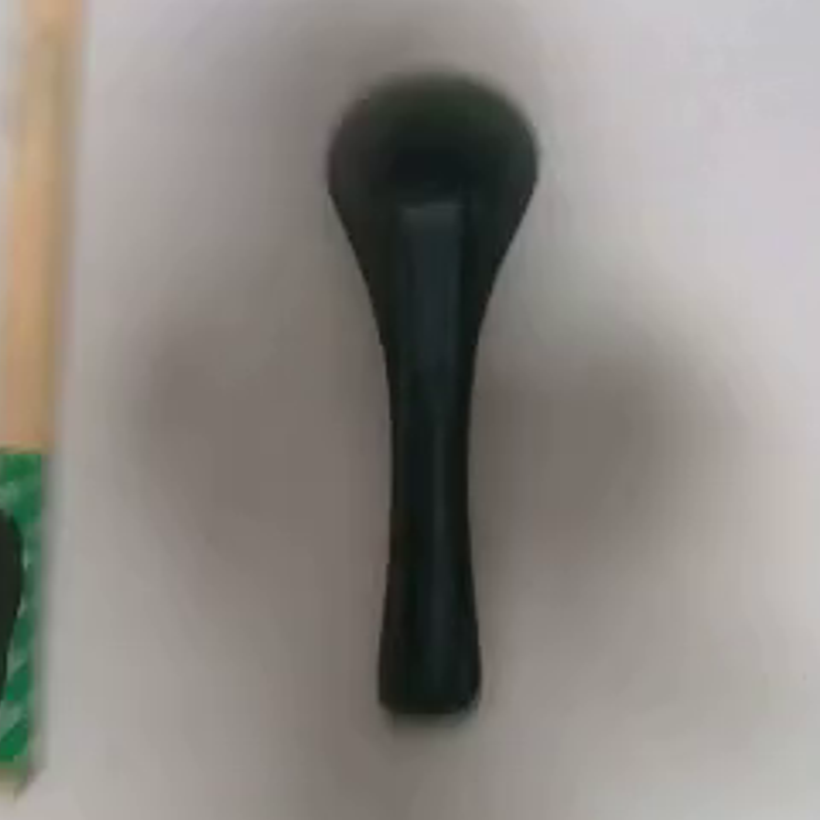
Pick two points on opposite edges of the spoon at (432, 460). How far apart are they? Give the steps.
Physical size ≈ 14.1 cm
Opposite edges: (432, 76), (432, 715)
Size in pixels = 715 - 76 = 639 px
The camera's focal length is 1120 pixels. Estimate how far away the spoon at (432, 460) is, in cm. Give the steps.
Distance from the camera = focal length · physical size / size in pixels = 1120 · 14.1 / 639 = 24.7 cm
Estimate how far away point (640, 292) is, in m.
0.253
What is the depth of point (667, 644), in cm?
24.5
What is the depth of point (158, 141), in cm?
26.1
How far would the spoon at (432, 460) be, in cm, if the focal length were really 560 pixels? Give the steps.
Distance from the camera = focal length · physical size / size in pixels = 560 · 14.1 / 639 = 12.4 cm
